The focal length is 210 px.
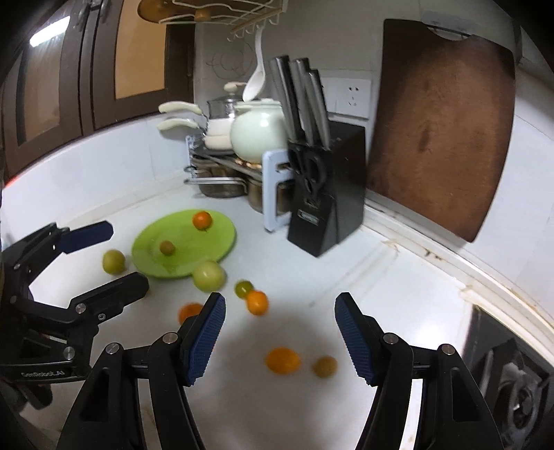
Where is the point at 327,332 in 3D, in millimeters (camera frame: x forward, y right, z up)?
(262, 64, -127)

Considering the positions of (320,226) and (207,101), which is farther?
(207,101)

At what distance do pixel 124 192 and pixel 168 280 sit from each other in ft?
1.331

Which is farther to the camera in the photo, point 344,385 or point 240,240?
point 240,240

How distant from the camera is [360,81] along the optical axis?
13.26 inches

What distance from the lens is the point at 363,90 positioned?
1.130 ft

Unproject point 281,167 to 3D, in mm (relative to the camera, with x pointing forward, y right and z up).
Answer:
(384, 3, 132)

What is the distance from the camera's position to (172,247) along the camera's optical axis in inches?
14.34

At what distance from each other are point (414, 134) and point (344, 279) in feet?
0.956

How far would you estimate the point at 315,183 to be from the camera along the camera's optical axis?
1.009 feet

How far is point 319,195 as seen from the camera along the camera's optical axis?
334 mm

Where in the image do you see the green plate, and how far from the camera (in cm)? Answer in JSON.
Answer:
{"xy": [207, 251], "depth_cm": 37.6}

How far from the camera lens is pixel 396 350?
6.5 centimetres

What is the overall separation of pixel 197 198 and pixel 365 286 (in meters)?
0.489

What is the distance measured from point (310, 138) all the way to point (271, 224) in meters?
0.193

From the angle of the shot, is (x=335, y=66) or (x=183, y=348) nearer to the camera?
(x=183, y=348)

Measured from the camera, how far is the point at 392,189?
37.7 centimetres

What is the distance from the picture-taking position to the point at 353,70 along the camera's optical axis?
33.3cm
